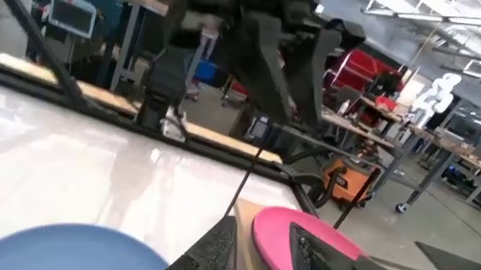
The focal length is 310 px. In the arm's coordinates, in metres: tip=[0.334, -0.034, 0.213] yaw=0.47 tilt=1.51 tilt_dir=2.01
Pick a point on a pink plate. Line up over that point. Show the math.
Pink plate: pixel (275, 218)
Where the gripper would land: below the picture
Error right in the picture ≈ 0.114 m
Error up in the picture ≈ 0.264 m
Picture right, in the arm's axes = (cos(yaw), sin(yaw)) = (cos(0.47), sin(0.47)) = (0.892, 0.453)
Picture up, in the arm's axes = (-sin(yaw), cos(yaw)) = (-0.453, 0.892)
Move = error right × picture right + error up × picture up = 0.114 × (0.892, 0.453) + 0.264 × (-0.453, 0.892) = (-0.018, 0.287) m
Target = tip + move = (0.334, -0.034) + (-0.018, 0.287) = (0.316, 0.253) m
Length of the move = √((-0.018)² + 0.287²) = 0.288 m
Lined up before moving (within 0.02 m)? 0.288 ≥ 0.02, so no
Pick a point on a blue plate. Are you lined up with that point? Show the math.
Blue plate: pixel (64, 257)
Where the gripper would land: below the picture
Error right in the picture ≈ -0.103 m
Error up in the picture ≈ 0.146 m
Picture right, in the arm's axes = (cos(yaw), sin(yaw)) = (cos(0.47), sin(0.47)) = (0.892, 0.453)
Picture up, in the arm's axes = (-sin(yaw), cos(yaw)) = (-0.453, 0.892)
Move = error right × picture right + error up × picture up = -0.103 × (0.892, 0.453) + 0.146 × (-0.453, 0.892) = (-0.158, 0.084) m
Target = tip + move = (0.334, -0.034) + (-0.158, 0.084) = (0.176, 0.050) m
Length of the move = √((-0.158)² + 0.084²) = 0.179 m
Lined up (within 0.02 m)? 0.179 ≥ 0.02, so no
